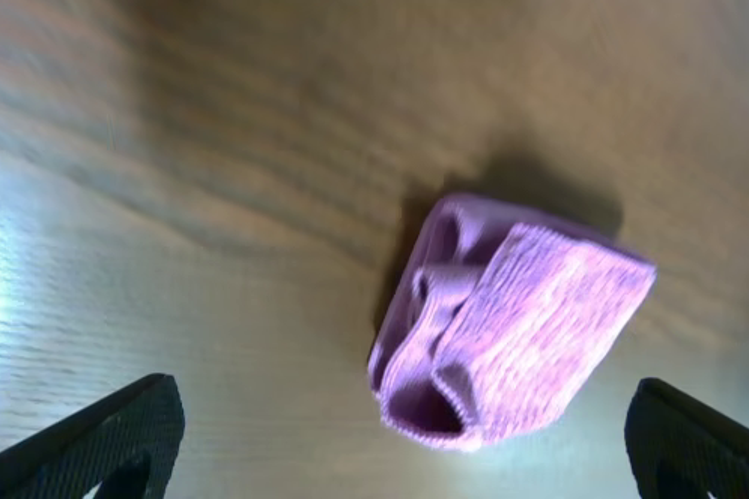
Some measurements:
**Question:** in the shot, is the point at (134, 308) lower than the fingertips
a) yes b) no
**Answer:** b

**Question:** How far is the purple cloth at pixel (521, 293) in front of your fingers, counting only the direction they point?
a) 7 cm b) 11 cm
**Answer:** b

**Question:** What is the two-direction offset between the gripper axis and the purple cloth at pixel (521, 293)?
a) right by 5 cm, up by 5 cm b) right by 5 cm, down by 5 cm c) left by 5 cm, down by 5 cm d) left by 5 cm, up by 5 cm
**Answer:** b

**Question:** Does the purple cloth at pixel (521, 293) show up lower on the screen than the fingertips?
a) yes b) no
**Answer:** b

